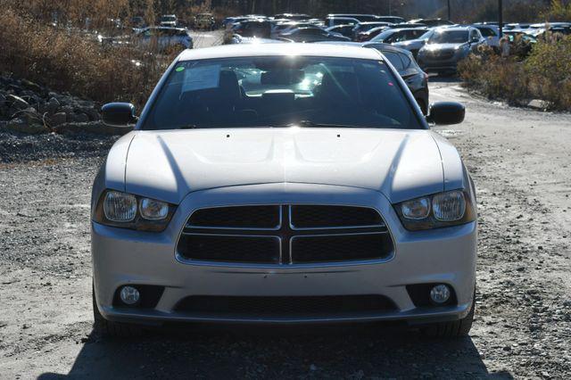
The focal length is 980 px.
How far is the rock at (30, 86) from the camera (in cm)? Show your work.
Edges: (21, 81), (42, 89)
Actual size ≈ 38.0 cm
Size in pixels = √((42 − 21)² + (89 − 81)²) = 22 px
Distance from the camera = focal length × actual size / size in pixels = 980 × 38.0 / 22 = 1692.7 cm
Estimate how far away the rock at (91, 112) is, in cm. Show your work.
Edges: (79, 110), (99, 110)
Actual size ≈ 31.3 cm
Size in pixels = 99 − 79 = 20 px
Distance from the camera = focal length × actual size / size in pixels = 980 × 31.3 / 20 = 1533.7 cm
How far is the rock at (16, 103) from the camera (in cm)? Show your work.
Edges: (7, 95), (27, 108)
Actual size ≈ 36.1 cm
Size in pixels = √((27 − 7)² + (108 − 95)²) = 24 px
Distance from the camera = focal length × actual size / size in pixels = 980 × 36.1 / 24 = 1474.1 cm
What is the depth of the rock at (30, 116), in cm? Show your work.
Edges: (18, 116), (42, 118)
Actual size ≈ 34.9 cm
Size in pixels = √((42 − 18)² + (118 − 116)²) = 24 px
Distance from the camera = focal length × actual size / size in pixels = 980 × 34.9 / 24 = 1425.1 cm
